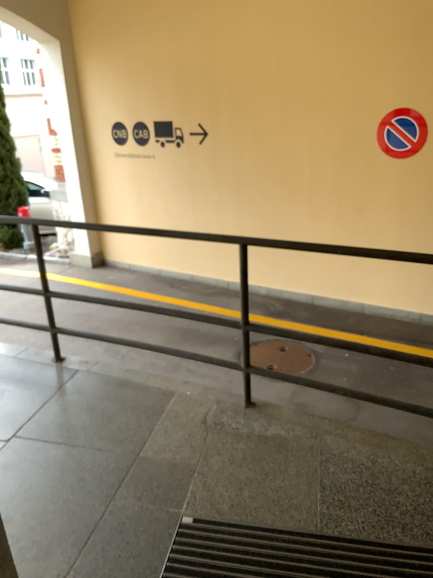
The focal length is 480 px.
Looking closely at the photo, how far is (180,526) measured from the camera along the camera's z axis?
188cm

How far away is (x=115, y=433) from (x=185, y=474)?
47cm

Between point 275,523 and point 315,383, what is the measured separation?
62cm

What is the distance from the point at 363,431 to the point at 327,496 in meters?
0.50

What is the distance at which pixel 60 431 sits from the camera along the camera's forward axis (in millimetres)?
2449

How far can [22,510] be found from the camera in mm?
1979

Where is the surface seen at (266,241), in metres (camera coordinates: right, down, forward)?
(0.23, -0.19, 2.22)

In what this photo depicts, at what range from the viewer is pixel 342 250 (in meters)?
2.23

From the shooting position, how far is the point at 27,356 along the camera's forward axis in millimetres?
3240

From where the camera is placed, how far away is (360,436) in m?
2.32

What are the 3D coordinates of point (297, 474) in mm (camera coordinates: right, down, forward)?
(357, 832, 2107)

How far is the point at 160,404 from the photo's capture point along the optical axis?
265 centimetres

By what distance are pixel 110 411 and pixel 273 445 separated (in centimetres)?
89

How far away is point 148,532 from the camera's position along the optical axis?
6.10 feet

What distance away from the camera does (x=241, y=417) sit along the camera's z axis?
250 cm

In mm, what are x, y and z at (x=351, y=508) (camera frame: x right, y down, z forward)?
(539, 890, 1916)

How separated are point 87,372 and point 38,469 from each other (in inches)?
34.2
